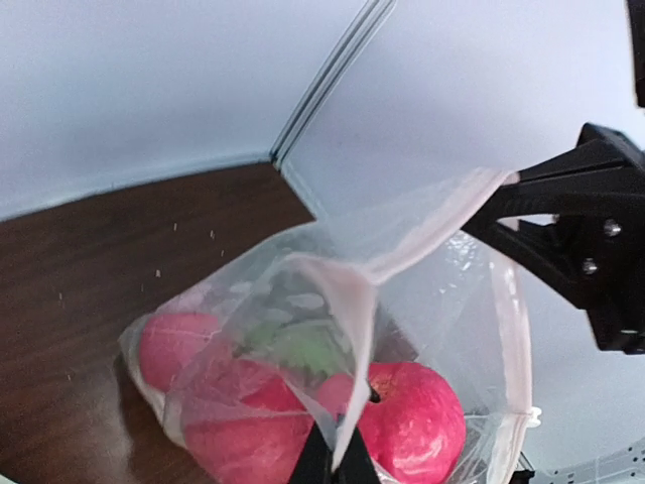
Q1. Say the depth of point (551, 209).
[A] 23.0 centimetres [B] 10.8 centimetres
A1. B

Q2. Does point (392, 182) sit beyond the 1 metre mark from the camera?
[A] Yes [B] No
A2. B

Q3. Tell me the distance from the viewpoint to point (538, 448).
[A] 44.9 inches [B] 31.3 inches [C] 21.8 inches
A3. C

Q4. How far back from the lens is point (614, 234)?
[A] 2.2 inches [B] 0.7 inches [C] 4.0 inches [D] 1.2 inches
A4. C

